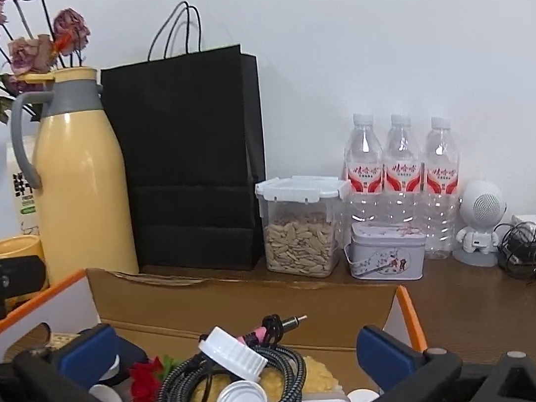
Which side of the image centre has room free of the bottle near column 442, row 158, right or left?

left

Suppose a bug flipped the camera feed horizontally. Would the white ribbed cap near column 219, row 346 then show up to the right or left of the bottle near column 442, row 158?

right

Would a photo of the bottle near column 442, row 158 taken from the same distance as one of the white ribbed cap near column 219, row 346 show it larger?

yes

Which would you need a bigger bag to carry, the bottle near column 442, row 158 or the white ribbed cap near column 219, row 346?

the bottle

